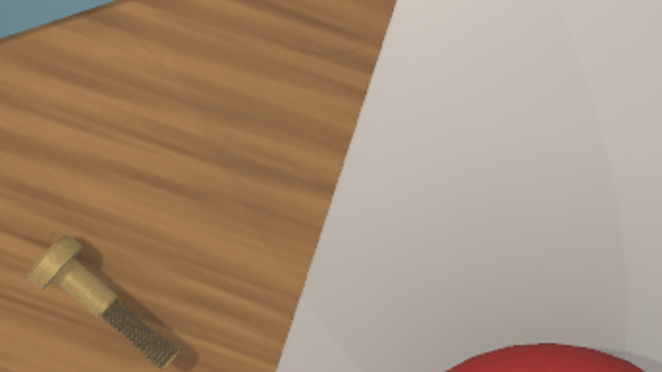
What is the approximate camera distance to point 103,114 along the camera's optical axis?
20.8cm

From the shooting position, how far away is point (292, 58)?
199 mm

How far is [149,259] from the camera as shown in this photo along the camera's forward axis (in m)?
0.215

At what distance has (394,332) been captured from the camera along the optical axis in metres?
0.211

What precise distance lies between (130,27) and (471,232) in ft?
0.244

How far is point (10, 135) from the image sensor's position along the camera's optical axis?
0.213m

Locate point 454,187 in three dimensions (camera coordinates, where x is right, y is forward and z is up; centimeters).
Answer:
(2.3, 20.1, 0.0)

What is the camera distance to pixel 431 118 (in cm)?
19.8

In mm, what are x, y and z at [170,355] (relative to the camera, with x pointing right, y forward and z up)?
(-32, 212, -34)

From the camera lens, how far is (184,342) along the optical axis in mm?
219

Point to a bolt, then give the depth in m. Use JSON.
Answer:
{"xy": [97, 299], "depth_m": 0.210}

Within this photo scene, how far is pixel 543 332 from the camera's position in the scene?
0.206 meters
